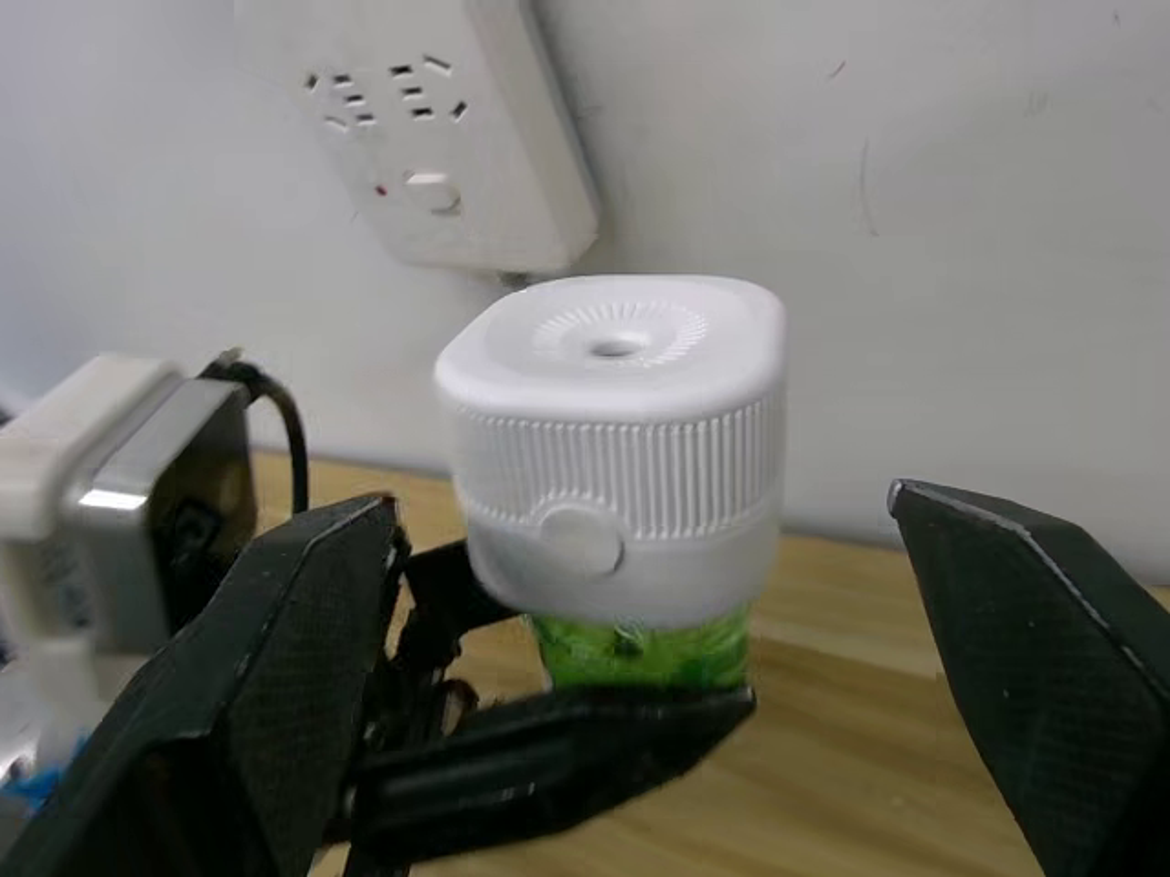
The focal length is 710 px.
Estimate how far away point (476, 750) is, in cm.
11.9
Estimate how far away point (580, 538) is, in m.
0.106
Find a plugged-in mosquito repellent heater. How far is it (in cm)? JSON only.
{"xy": [615, 402], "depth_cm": 9.4}
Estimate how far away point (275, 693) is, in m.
0.066
